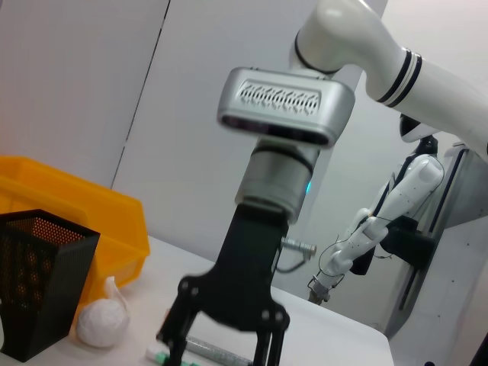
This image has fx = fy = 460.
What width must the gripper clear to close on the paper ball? The paper ball has a width of 4.5 cm.
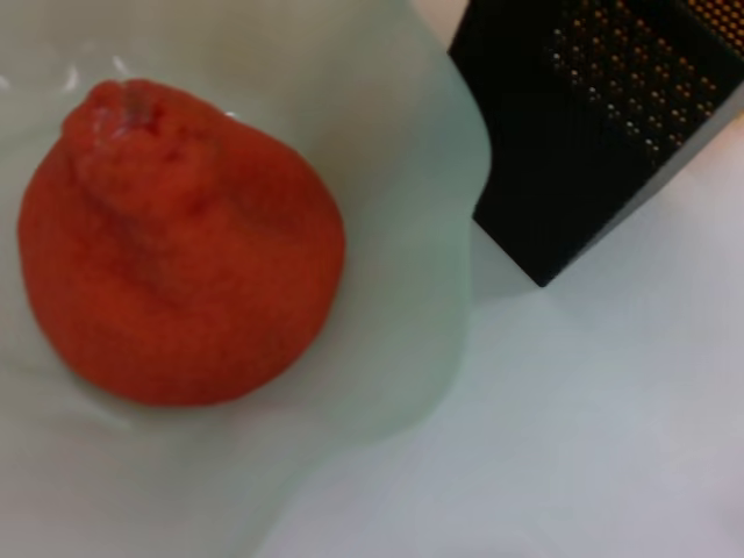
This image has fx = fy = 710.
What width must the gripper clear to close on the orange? The orange has a width of 8.3 cm.
